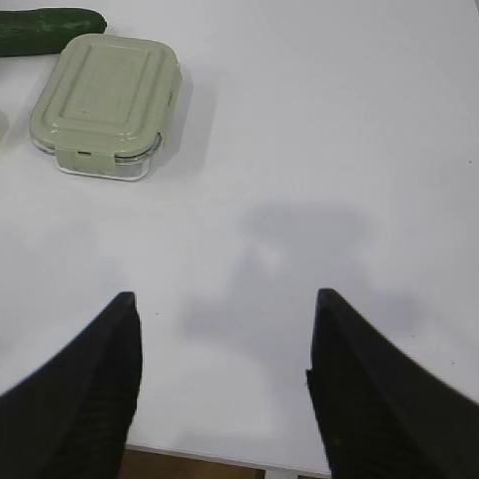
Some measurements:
Q1. Tell me how wide the lunch box is. Don't use digits.
A1. One hundred nine millimetres.

